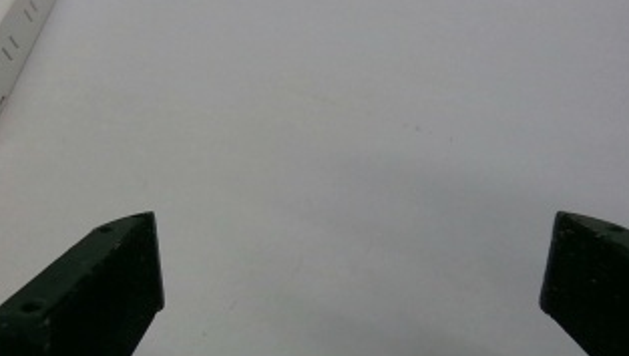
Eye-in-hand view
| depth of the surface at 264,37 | 0.255m. |
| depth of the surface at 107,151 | 0.199m. |
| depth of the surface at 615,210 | 0.155m. |
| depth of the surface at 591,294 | 0.081m. |
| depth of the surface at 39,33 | 0.282m. |
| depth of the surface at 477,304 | 0.135m. |
